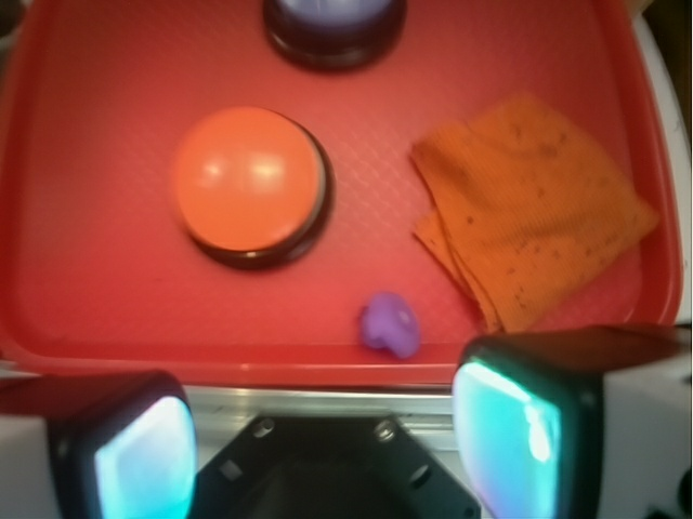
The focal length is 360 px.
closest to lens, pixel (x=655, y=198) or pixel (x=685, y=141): pixel (x=655, y=198)
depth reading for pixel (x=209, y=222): 16.7 cm
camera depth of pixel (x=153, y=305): 19.7 cm
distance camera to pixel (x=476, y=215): 18.0 cm
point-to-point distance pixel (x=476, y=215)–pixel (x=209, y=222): 13.2 cm
